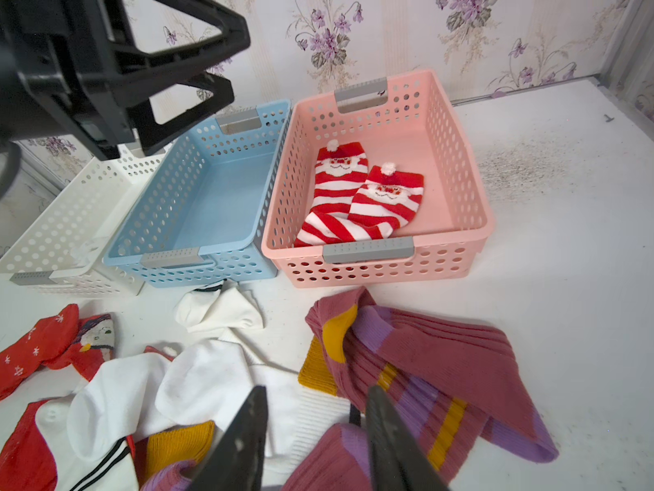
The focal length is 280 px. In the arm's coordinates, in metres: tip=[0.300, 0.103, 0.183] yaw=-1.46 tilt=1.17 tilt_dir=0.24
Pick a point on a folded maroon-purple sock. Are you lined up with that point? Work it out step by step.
Folded maroon-purple sock: pixel (426, 361)
Spot straight below the gripper: (372, 453)
Offset right in the image ~ 0.054 m
Offset up in the image ~ 0.052 m
Image right, in the arm's axes = (cos(yaw), sin(yaw)) = (cos(-1.46), sin(-1.46)) = (0.111, -0.994)
Image up, in the arm's axes = (-sin(yaw), cos(yaw)) = (0.994, 0.111)
Move = offset right * image right + offset up * image up = 0.054 * (0.111, -0.994) + 0.052 * (0.994, 0.111) = (0.058, -0.048) m
New position = tip + move = (0.300, 0.103) + (0.058, -0.048) = (0.358, 0.055) m
Length of the move = sqrt(0.058**2 + (-0.048)**2) = 0.075 m
Lined up (within 0.02 m)? 0.075 >= 0.02, so no
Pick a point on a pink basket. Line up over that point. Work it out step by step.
Pink basket: pixel (464, 170)
Spot straight below the gripper: (372, 453)
Offset right in the image ~ 0.130 m
Offset up in the image ~ 0.215 m
Image right, in the arm's axes = (cos(yaw), sin(yaw)) = (cos(-1.46), sin(-1.46)) = (0.111, -0.994)
Image up, in the arm's axes = (-sin(yaw), cos(yaw)) = (0.994, 0.111)
Move = offset right * image right + offset up * image up = 0.130 * (0.111, -0.994) + 0.215 * (0.994, 0.111) = (0.228, -0.105) m
New position = tip + move = (0.300, 0.103) + (0.228, -0.105) = (0.528, -0.002) m
Length of the move = sqrt(0.228**2 + (-0.105)**2) = 0.251 m
Lined up already (within 0.02 m)? 0.251 >= 0.02, so no
